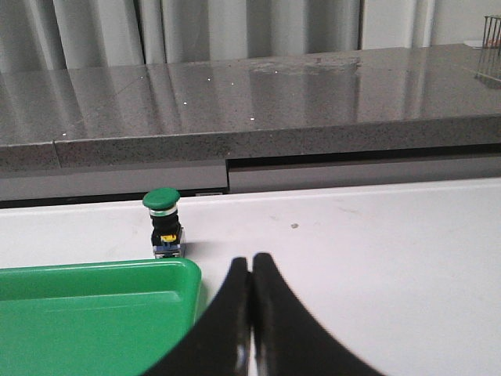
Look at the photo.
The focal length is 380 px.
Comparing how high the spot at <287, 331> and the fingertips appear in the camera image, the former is lower.
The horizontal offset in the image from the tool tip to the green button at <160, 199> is 95 millimetres left.
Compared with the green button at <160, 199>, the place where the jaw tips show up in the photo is lower.
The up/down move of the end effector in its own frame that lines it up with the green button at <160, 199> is 88 millimetres down.
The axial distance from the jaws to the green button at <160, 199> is 267 millimetres.
